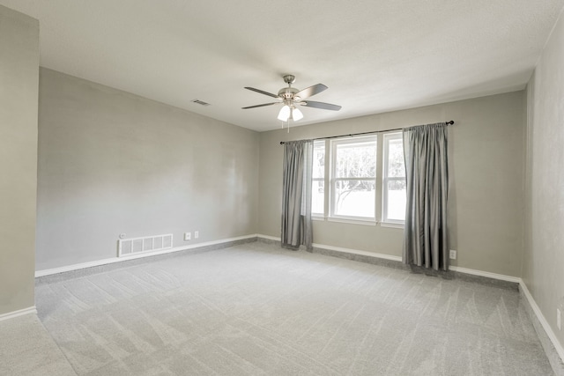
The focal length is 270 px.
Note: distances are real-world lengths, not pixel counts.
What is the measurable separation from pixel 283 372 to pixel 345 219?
3475 mm

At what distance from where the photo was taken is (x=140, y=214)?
4180mm

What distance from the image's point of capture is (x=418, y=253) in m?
3.99

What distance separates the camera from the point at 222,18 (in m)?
2.17

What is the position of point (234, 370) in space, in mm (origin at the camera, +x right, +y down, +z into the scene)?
(-322, 1244, 1811)

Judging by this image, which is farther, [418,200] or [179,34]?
[418,200]

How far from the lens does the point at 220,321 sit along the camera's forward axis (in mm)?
2465

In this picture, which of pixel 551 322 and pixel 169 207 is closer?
pixel 551 322

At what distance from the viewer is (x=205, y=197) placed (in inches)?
203

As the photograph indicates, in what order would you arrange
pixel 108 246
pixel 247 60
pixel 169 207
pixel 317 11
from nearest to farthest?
pixel 317 11, pixel 247 60, pixel 108 246, pixel 169 207

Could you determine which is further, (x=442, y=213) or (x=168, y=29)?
(x=442, y=213)

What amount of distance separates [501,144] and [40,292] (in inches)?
234

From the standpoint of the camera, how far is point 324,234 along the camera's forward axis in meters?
5.22

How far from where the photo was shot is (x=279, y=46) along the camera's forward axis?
257cm

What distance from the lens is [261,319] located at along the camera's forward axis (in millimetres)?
2535

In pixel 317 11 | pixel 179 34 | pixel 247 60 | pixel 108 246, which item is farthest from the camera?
pixel 108 246

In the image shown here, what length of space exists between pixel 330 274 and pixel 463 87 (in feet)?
10.2

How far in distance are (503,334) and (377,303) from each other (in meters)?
1.09

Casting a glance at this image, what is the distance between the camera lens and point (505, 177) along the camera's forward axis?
3543 millimetres

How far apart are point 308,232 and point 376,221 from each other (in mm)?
1336

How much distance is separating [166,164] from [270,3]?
3.29 m

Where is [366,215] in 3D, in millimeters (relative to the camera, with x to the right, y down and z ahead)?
(1523, 494, 4805)

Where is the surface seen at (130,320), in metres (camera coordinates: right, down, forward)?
(-1.38, 1.22, 2.43)
